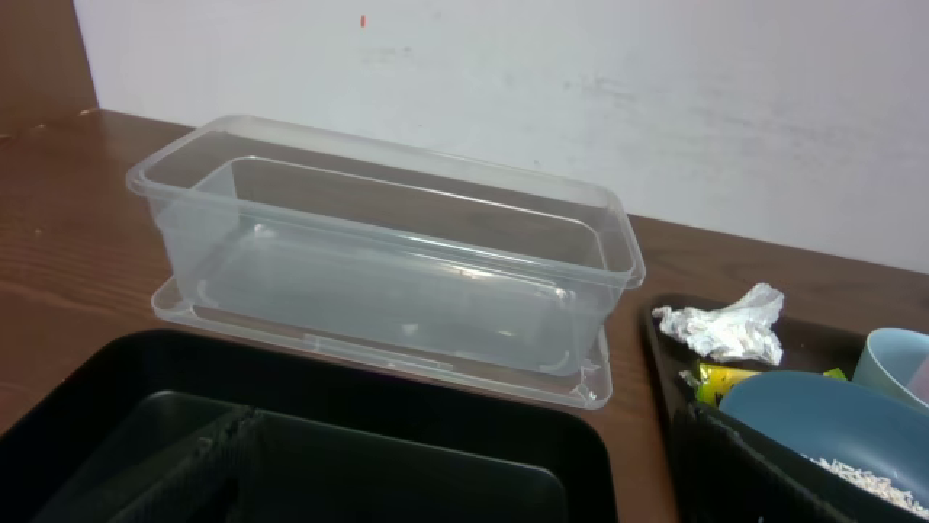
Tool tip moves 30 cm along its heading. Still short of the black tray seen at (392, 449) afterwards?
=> No
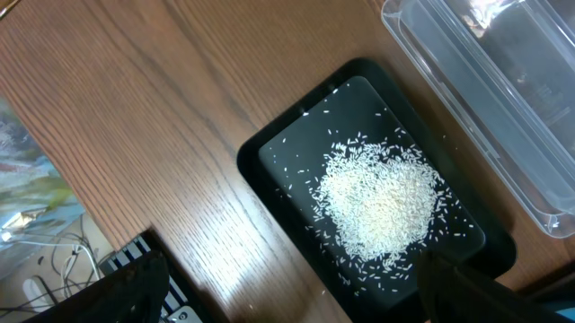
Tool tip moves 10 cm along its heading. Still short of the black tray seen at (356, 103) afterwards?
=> Yes
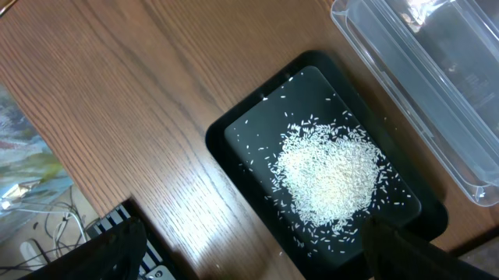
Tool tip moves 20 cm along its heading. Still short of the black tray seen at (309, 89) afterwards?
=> Yes
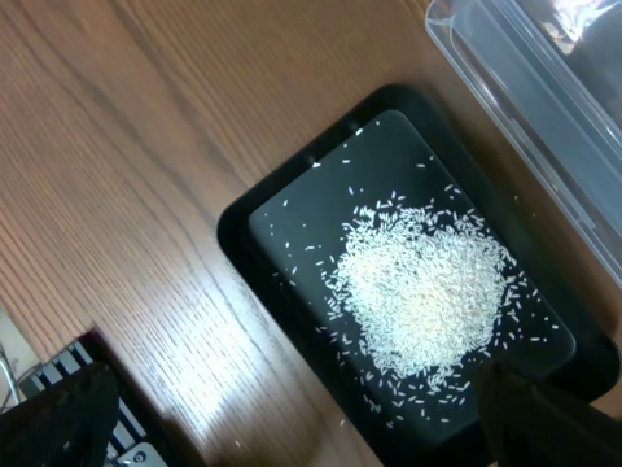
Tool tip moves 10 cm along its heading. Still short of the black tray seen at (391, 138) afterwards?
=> Yes
